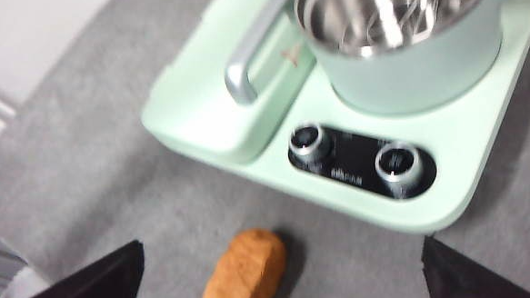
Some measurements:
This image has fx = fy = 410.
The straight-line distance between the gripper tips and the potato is 0.241 m.
